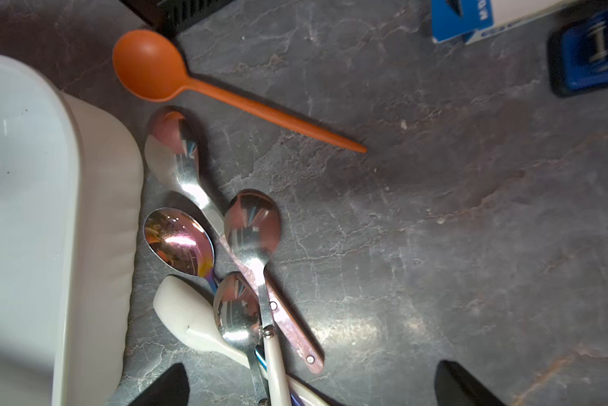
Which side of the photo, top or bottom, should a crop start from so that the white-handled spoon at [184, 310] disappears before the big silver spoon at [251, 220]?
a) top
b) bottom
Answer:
b
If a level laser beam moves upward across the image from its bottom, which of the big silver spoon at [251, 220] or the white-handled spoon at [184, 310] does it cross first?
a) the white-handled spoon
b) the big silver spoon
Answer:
a
